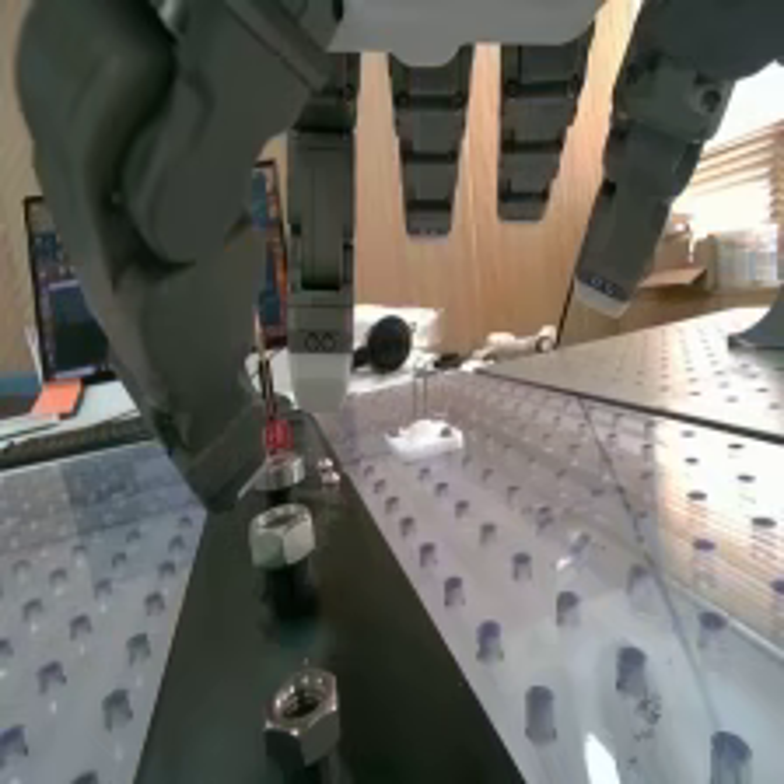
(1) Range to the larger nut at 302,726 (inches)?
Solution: 3 in.
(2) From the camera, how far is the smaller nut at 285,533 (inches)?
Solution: 6 in.
